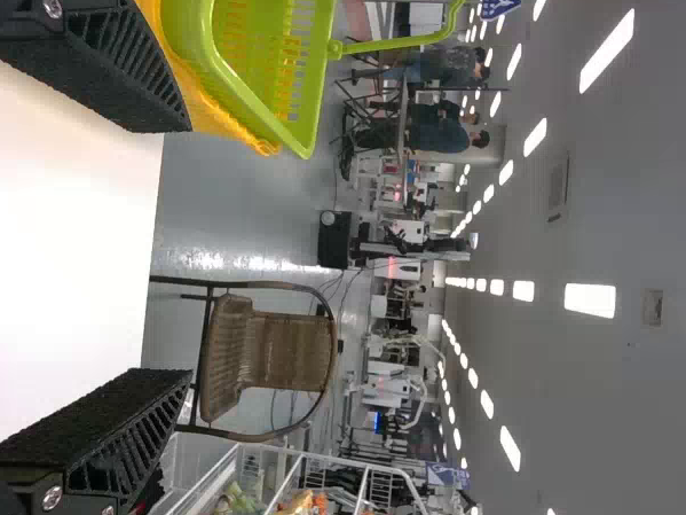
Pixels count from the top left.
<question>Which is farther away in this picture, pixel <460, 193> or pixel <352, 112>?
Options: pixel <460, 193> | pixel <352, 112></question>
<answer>pixel <460, 193></answer>
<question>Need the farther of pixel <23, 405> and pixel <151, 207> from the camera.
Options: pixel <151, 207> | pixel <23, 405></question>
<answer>pixel <151, 207></answer>
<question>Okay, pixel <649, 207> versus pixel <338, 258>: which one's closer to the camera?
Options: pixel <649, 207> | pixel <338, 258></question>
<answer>pixel <649, 207></answer>
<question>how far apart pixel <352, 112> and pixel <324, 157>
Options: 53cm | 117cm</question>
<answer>117cm</answer>
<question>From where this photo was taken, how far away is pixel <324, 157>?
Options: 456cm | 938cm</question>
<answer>456cm</answer>
